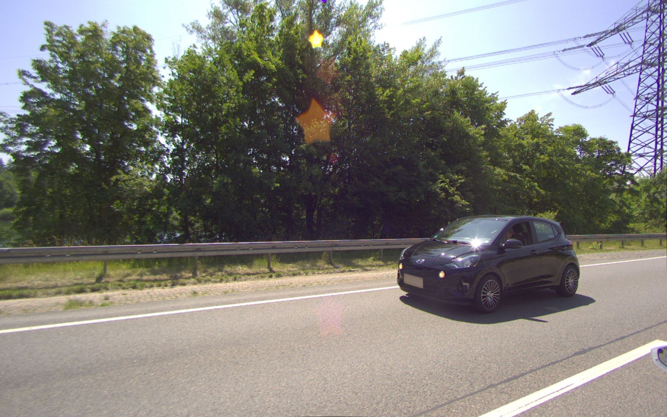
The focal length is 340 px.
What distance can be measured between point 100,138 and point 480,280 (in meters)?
15.3

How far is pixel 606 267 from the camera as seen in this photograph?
978cm

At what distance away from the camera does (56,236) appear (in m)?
11.4

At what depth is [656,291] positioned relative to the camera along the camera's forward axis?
6.72 meters

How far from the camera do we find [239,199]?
52.0 feet

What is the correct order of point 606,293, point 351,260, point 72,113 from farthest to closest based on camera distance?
point 72,113 > point 351,260 > point 606,293

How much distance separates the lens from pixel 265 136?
13.8 meters

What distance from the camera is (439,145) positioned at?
19777 millimetres

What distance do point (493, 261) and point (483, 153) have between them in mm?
18486

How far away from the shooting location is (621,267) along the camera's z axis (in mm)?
9856

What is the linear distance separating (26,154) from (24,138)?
1.95 metres

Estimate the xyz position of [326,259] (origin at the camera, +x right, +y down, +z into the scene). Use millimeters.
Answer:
(-319, 1490, 10899)

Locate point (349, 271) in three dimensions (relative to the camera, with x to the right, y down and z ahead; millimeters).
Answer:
(378, 1615, 9422)

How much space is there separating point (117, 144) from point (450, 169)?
1523 centimetres

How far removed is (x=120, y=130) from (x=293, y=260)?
29.8ft

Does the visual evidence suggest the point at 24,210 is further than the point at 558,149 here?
No

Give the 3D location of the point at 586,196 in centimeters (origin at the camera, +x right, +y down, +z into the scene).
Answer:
(2040, -114, 2787)

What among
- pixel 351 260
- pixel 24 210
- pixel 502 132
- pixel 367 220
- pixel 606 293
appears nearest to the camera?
pixel 606 293

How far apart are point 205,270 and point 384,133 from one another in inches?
404

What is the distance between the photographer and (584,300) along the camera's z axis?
587cm

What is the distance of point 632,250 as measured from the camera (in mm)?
15498

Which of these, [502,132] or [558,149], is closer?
[502,132]

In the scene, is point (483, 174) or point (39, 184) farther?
point (483, 174)
